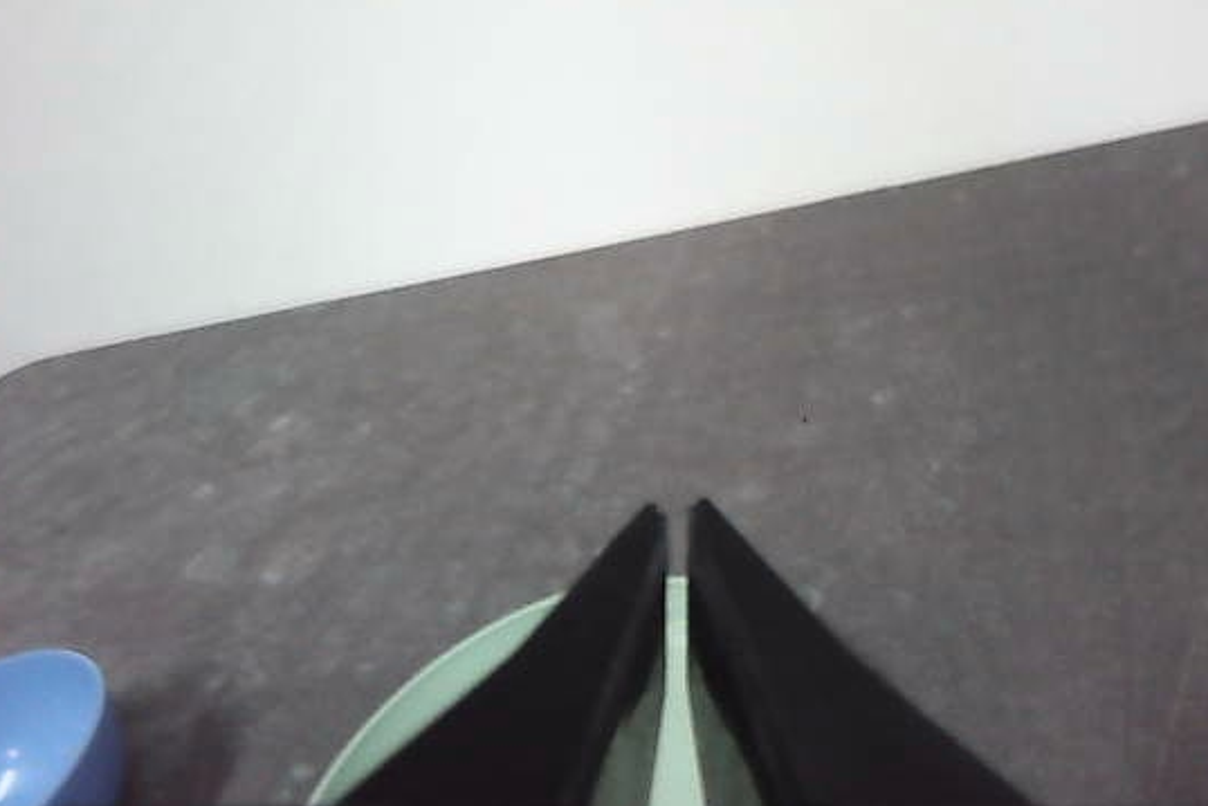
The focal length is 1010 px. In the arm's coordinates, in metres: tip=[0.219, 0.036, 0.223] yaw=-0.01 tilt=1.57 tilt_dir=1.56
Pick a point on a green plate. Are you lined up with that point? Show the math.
Green plate: pixel (676, 800)
Where the gripper would land if lowered vertically: below the picture
Error right in the picture ≈ -0.065 m
Error up in the picture ≈ 0.150 m
Picture right, in the arm's axes = (cos(yaw), sin(yaw)) = (cos(-0.01), sin(-0.01)) = (1.000, -0.010)
Picture up, in the arm's axes = (-sin(yaw), cos(yaw)) = (0.010, 1.000)
Move = error right · picture right + error up · picture up = -0.065 · (1.000, -0.010) + 0.150 · (0.010, 1.000) = (-0.064, 0.151) m
Target = tip + move = (0.219, 0.036) + (-0.064, 0.151) = (0.155, 0.187) m
Length of the move = √((-0.064)² + 0.151²) = 0.164 m
Lined up (within 0.02 m)? 0.164 ≥ 0.02, so no
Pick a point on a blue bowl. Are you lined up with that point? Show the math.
Blue bowl: pixel (32, 750)
Where the gripper would land if lowered vertically: below the picture
Error right in the picture ≈ -0.344 m
Error up in the picture ≈ 0.230 m
Picture right, in the arm's axes = (cos(yaw), sin(yaw)) = (cos(-0.01), sin(-0.01)) = (1.000, -0.010)
Picture up, in the arm's axes = (-sin(yaw), cos(yaw)) = (0.010, 1.000)
Move = error right · picture right + error up · picture up = -0.344 · (1.000, -0.010) + 0.230 · (0.010, 1.000) = (-0.342, 0.233) m
Target = tip + move = (0.219, 0.036) + (-0.342, 0.233) = (-0.123, 0.269) m
Length of the move = √((-0.342)² + 0.233²) = 0.414 m
Lined up (within 0.02 m)? 0.414 ≥ 0.02, so no
